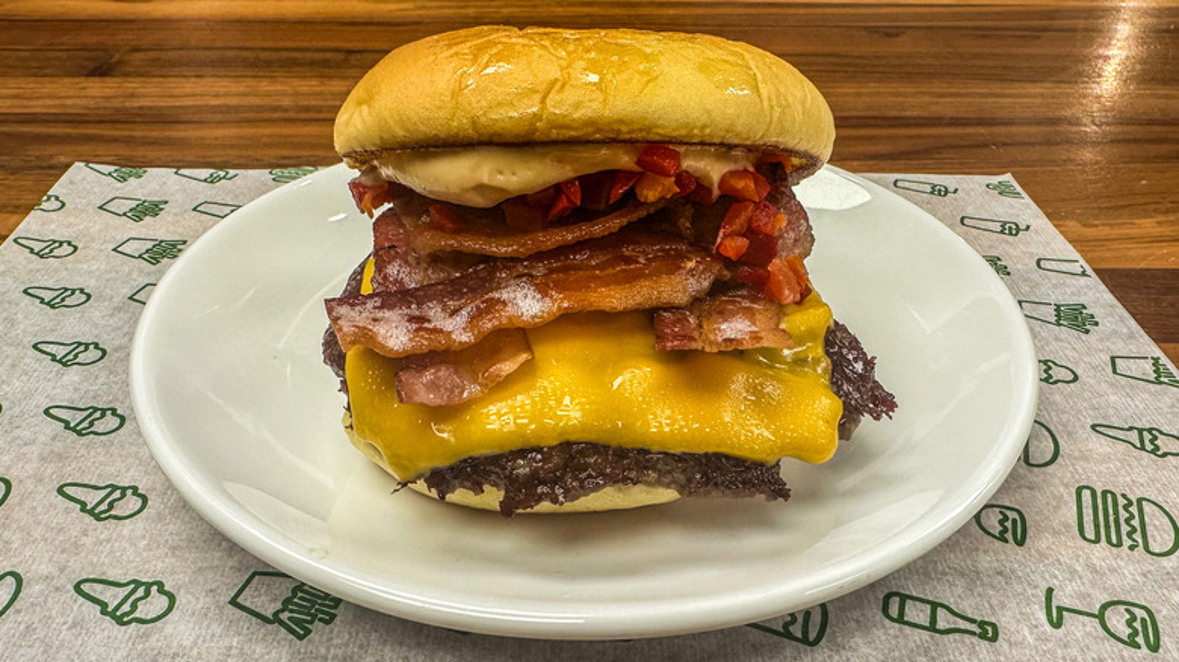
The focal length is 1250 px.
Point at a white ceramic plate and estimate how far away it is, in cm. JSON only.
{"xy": [573, 566], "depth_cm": 24.6}
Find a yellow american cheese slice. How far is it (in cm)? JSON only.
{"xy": [614, 396], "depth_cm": 24.5}
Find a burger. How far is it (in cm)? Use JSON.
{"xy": [587, 271], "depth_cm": 25.3}
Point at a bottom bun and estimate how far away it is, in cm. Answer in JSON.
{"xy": [495, 494], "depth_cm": 25.1}
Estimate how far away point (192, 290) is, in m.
0.307
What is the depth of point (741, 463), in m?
0.248
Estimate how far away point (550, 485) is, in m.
0.243
